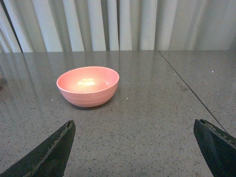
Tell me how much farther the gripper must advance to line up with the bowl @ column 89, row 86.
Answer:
~265 mm
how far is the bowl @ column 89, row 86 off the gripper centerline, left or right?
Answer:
left 86 mm
